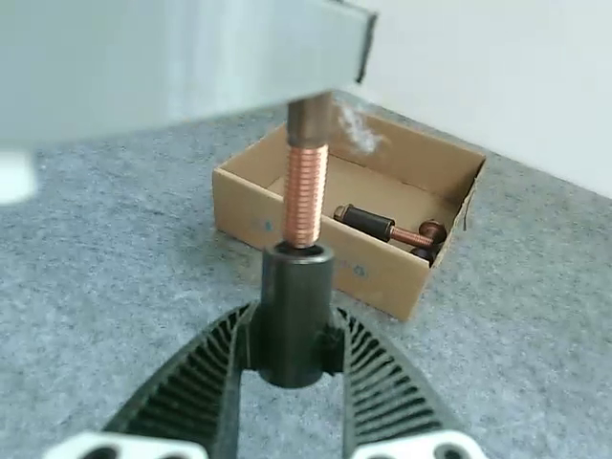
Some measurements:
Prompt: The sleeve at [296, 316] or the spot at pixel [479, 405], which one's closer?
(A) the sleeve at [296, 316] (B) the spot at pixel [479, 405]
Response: (A) the sleeve at [296, 316]

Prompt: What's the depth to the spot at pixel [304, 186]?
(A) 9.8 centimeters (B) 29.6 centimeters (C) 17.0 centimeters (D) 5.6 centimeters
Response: (A) 9.8 centimeters

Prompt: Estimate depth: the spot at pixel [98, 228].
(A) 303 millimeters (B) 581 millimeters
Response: (A) 303 millimeters

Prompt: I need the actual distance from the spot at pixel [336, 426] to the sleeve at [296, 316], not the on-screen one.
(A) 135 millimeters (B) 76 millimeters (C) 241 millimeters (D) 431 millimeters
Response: (A) 135 millimeters

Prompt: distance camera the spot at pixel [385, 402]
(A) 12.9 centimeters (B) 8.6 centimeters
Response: (B) 8.6 centimeters

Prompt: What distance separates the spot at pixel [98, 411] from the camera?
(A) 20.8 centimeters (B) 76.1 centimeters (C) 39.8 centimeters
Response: (A) 20.8 centimeters

